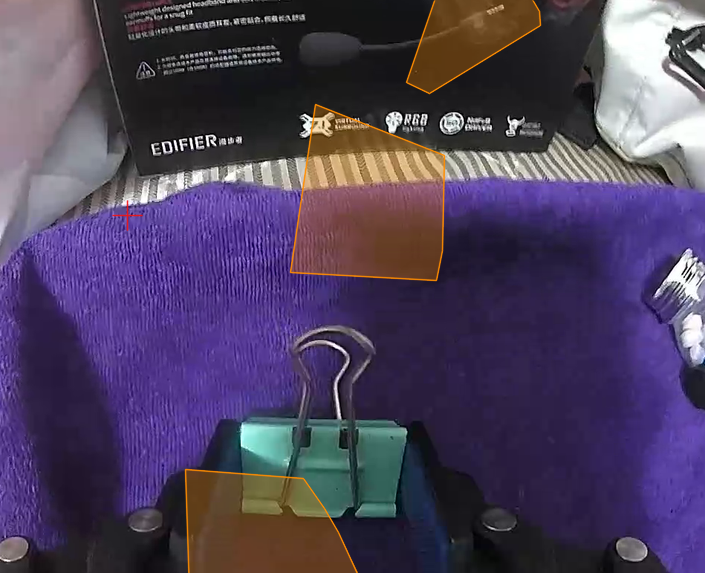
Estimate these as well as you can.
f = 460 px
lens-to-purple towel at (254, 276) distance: 14 cm
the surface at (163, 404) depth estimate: 12 cm
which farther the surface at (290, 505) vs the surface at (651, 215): the surface at (651, 215)
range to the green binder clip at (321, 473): 11 cm
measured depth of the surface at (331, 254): 14 cm
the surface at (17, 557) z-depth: 5 cm
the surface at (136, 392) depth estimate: 12 cm
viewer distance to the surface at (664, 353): 15 cm
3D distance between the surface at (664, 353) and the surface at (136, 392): 20 cm
